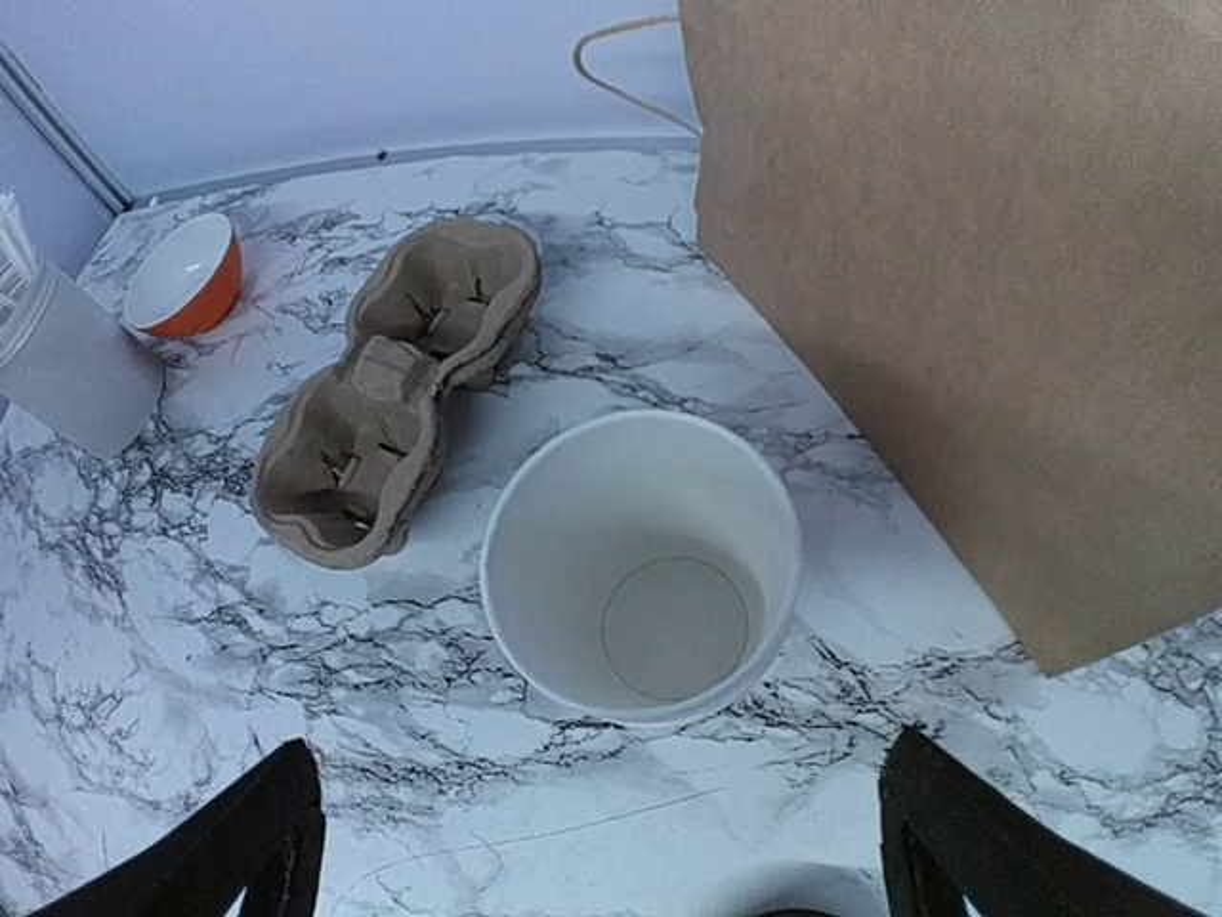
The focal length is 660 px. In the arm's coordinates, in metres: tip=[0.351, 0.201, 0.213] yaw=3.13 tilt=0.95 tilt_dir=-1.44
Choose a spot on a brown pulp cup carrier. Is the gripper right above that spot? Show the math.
Brown pulp cup carrier: at (354, 449)
Where the gripper would land: (692, 771)
Gap right in the picture ≈ -0.183 m
Gap up in the picture ≈ 0.176 m
Picture right, in the arm's axes = (cos(yaw), sin(yaw)) = (cos(3.13), sin(3.13)) = (-1.000, 0.012)
Picture up, in the arm's axes = (-sin(yaw), cos(yaw)) = (-0.012, -1.000)
Move = gap right × picture right + gap up × picture up = -0.183 × (-1.000, 0.012) + 0.176 × (-0.012, -1.000) = (0.181, -0.178) m
Goal = tip + move = (0.351, 0.201) + (0.181, -0.178) = (0.532, 0.023) m
Distance to move = √(0.181² + (-0.178)²) = 0.254 m
Lined up (within 0.02 m)? 0.254 ≥ 0.02, so no
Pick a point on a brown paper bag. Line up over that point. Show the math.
Brown paper bag: at (961, 199)
Where the gripper would land: (692, 771)
Gap right in the picture ≈ 0.108 m
Gap up in the picture ≈ 0.148 m
Picture right, in the arm's axes = (cos(yaw), sin(yaw)) = (cos(3.13), sin(3.13)) = (-1.000, 0.012)
Picture up, in the arm's axes = (-sin(yaw), cos(yaw)) = (-0.012, -1.000)
Move = gap right × picture right + gap up × picture up = 0.108 × (-1.000, 0.012) + 0.148 × (-0.012, -1.000) = (-0.110, -0.147) m
Goal = tip + move = (0.351, 0.201) + (-0.110, -0.147) = (0.241, 0.054) m
Distance to move = √((-0.110)² + (-0.147)²) = 0.184 m
Lined up before the move (within 0.02 m)? 0.184 ≥ 0.02, so no
